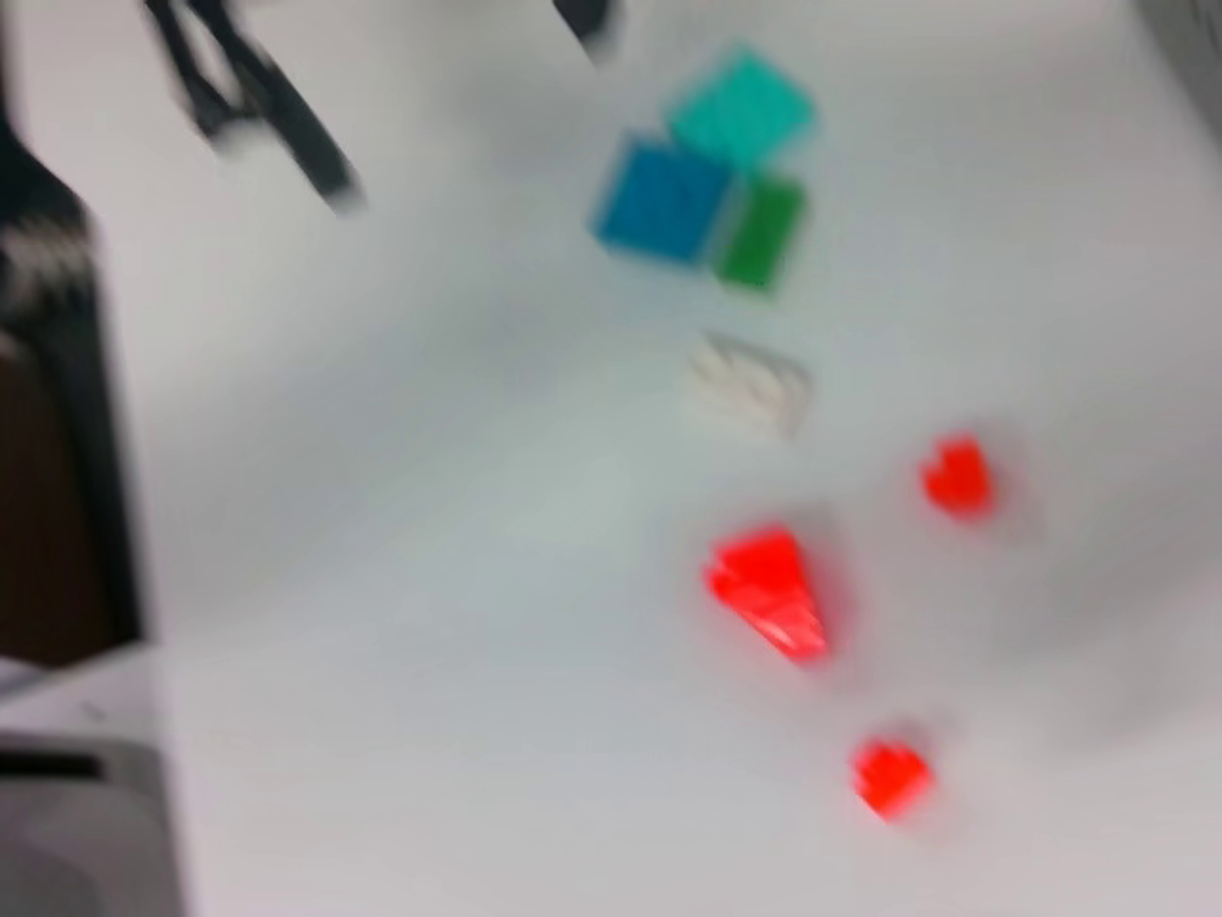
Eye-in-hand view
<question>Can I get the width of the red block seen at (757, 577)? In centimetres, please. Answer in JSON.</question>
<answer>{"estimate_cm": 1.9}</answer>
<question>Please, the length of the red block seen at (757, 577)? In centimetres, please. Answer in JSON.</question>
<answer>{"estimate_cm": 2.8}</answer>
